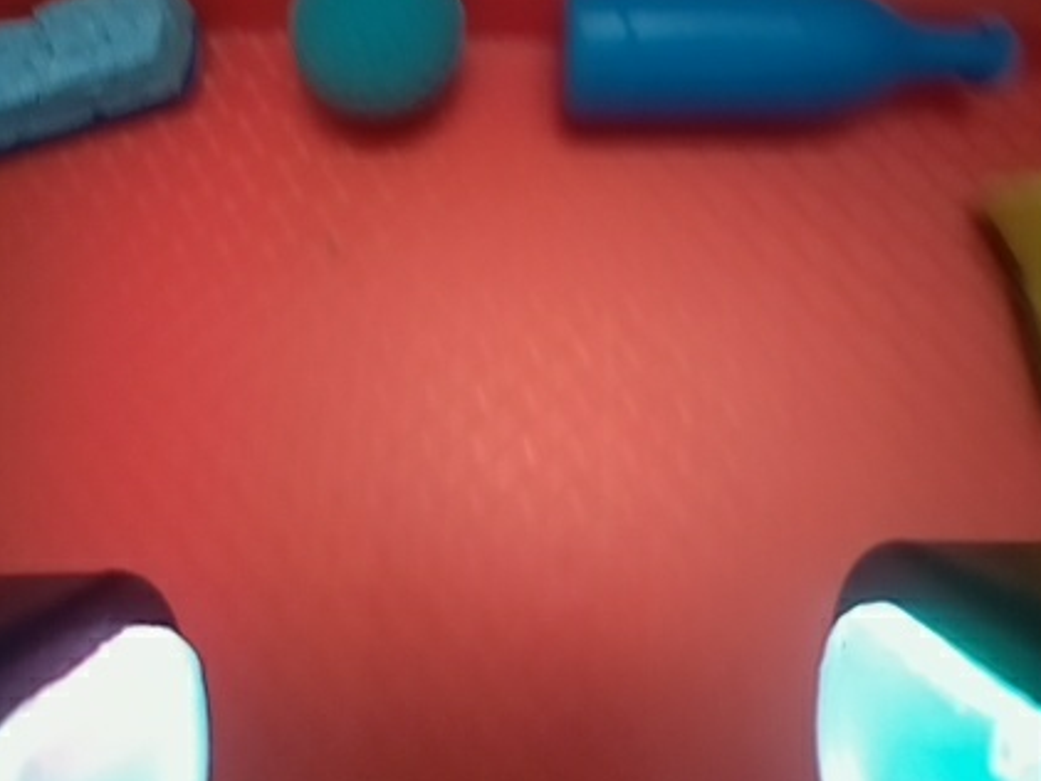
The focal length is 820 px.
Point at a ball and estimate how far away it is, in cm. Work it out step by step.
Location: (374, 28)
Opposite edges: (293, 32), (463, 32)
Span in pixels = 463 − 293 = 170 px
True span ≈ 4.1 cm
Distance from the camera = focal length × true span ÷ span in pixels = 820 × 4.1 ÷ 170 = 19.8 cm
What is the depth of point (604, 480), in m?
0.188
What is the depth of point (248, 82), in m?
0.215
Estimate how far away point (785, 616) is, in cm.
18.0
